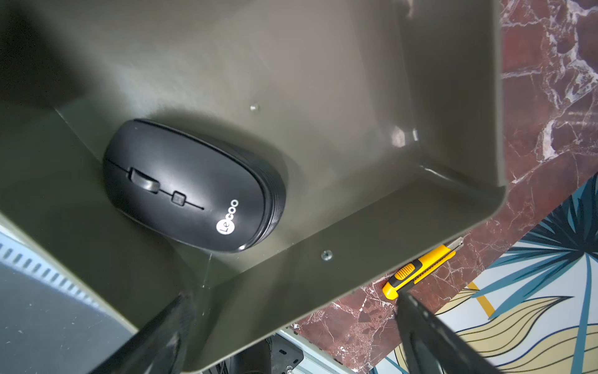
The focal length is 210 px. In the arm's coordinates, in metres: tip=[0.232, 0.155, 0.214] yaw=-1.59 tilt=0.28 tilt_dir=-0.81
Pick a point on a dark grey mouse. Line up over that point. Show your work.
Dark grey mouse: pixel (192, 186)
Going straight down, the gripper lands at: (278, 233)
Error right in the picture ≈ -0.047 m
Error up in the picture ≈ 0.044 m
Picture right, in the arm's axes = (cos(yaw), sin(yaw)) = (cos(-1.59), sin(-1.59)) = (-0.019, -1.000)
Picture up, in the arm's axes = (-sin(yaw), cos(yaw)) = (1.000, -0.019)
Move = error right × picture right + error up × picture up = -0.047 × (-0.019, -1.000) + 0.044 × (1.000, -0.019) = (0.045, 0.046) m
Target = tip + move = (0.232, 0.155) + (0.045, 0.046) = (0.277, 0.201) m
Length of the move = √(0.045² + 0.046²) = 0.064 m
Already lined up (within 0.02 m)? 0.064 ≥ 0.02, so no
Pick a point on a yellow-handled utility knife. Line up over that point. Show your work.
Yellow-handled utility knife: pixel (420, 268)
Going straight down, the gripper lands at: (278, 233)
Error right in the picture ≈ 0.256 m
Error up in the picture ≈ -0.147 m
Picture right, in the arm's axes = (cos(yaw), sin(yaw)) = (cos(-1.59), sin(-1.59)) = (-0.019, -1.000)
Picture up, in the arm's axes = (-sin(yaw), cos(yaw)) = (1.000, -0.019)
Move = error right × picture right + error up × picture up = 0.256 × (-0.019, -1.000) + (-0.147) × (1.000, -0.019) = (-0.152, -0.253) m
Target = tip + move = (0.232, 0.155) + (-0.152, -0.253) = (0.080, -0.098) m
Length of the move = √((-0.152)² + (-0.253)²) = 0.295 m
Already lined up (within 0.02 m)? 0.295 ≥ 0.02, so no
